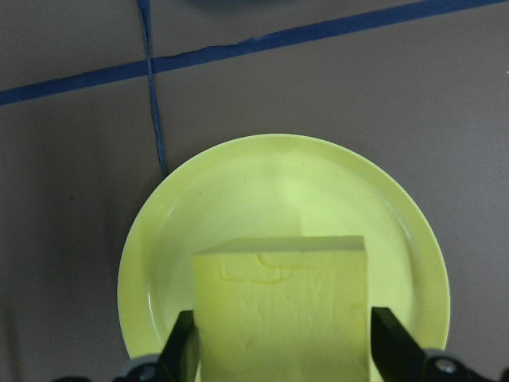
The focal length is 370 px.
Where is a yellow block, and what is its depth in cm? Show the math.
Pixel: (281, 306)
Endpoints: (194, 315), (368, 308)
Size in pixels = √((368 - 194)² + (315 - 308)²) = 174 px
Physical size ≈ 6.7 cm
Distance = focal length × physical size / size in pixels = 370 × 6.7 / 174 = 14.2 cm
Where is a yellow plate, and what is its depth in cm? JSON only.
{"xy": [158, 238], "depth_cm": 24.5}
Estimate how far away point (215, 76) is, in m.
0.251
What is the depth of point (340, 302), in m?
0.137
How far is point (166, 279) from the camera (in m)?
0.248
